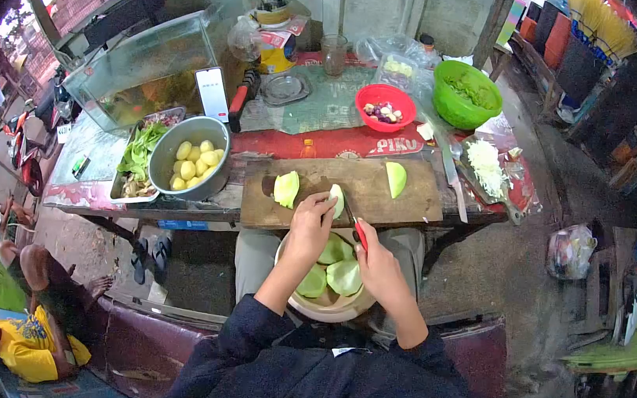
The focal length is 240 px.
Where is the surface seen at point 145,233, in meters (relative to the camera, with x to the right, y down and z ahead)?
(-1.031, 0.195, 1.155)

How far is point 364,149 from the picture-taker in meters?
0.570

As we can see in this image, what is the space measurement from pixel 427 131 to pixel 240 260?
0.556 meters

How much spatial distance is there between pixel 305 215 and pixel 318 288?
20.9cm

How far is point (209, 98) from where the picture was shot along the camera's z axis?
1.750 feet

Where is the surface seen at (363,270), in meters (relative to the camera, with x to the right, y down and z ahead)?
(0.074, 0.117, 0.382)

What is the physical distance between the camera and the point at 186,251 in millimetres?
1113

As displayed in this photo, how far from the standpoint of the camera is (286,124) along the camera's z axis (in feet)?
1.952

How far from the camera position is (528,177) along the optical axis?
1.750 ft

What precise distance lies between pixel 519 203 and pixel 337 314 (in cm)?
56.3

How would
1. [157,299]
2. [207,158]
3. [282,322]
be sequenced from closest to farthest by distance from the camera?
[282,322] → [207,158] → [157,299]

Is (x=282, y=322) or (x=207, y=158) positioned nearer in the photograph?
(x=282, y=322)

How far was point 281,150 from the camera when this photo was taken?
0.569 m

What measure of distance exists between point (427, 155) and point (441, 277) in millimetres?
781

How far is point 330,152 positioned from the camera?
0.567 metres

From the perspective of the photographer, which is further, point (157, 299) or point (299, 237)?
point (157, 299)

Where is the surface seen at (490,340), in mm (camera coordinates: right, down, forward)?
(537, 440, 513)

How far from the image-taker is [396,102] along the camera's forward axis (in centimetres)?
59.1

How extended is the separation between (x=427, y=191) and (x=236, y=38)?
0.625m

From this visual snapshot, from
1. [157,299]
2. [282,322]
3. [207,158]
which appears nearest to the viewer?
[282,322]

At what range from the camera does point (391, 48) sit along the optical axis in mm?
666

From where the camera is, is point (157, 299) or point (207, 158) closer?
point (207, 158)

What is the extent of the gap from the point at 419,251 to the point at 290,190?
310mm
